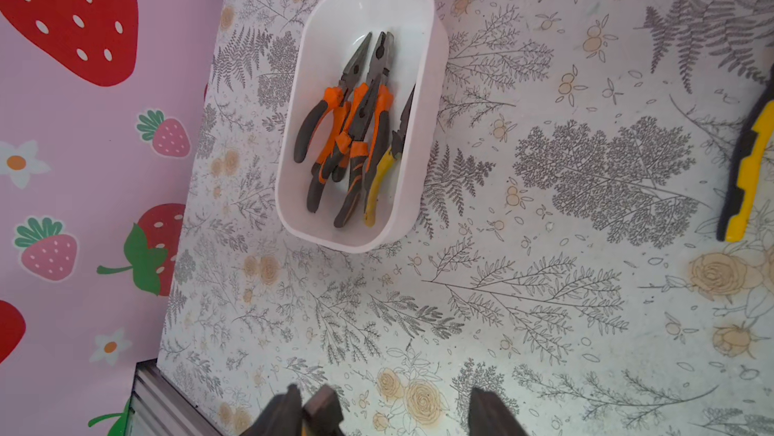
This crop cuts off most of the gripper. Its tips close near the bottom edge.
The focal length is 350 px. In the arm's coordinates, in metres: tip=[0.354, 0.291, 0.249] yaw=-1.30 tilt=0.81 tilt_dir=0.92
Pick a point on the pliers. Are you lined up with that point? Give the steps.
Pliers: pixel (334, 100)
Where the gripper would land, going straight down: (536, 322)
Offset right in the picture ≈ -0.195 m
Offset up in the picture ≈ 0.219 m
Picture right, in the arm's axes = (cos(yaw), sin(yaw)) = (cos(-1.30), sin(-1.30)) = (0.267, -0.964)
Picture up, in the arm's axes = (-sin(yaw), cos(yaw)) = (0.964, 0.267)
Move = offset right · picture right + offset up · picture up = -0.195 · (0.267, -0.964) + 0.219 · (0.964, 0.267) = (0.159, 0.246) m
Goal = tip + move = (0.354, 0.291) + (0.159, 0.246) = (0.513, 0.537) m
Length of the move = √(0.159² + 0.246²) = 0.293 m
Lined up (within 0.02 m)? 0.293 ≥ 0.02, so no
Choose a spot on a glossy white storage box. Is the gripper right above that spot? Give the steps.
Glossy white storage box: pixel (386, 2)
Where the gripper would land, going straight down: (536, 322)
Offset right in the picture ≈ -0.125 m
Offset up in the picture ≈ 0.302 m
Picture right, in the arm's axes = (cos(yaw), sin(yaw)) = (cos(-1.30), sin(-1.30)) = (0.267, -0.964)
Picture up, in the arm's axes = (-sin(yaw), cos(yaw)) = (0.964, 0.267)
Move = offset right · picture right + offset up · picture up = -0.125 · (0.267, -0.964) + 0.302 · (0.964, 0.267) = (0.258, 0.201) m
Goal = tip + move = (0.354, 0.291) + (0.258, 0.201) = (0.612, 0.492) m
Length of the move = √(0.258² + 0.201²) = 0.327 m
Lined up (within 0.02 m)? 0.327 ≥ 0.02, so no
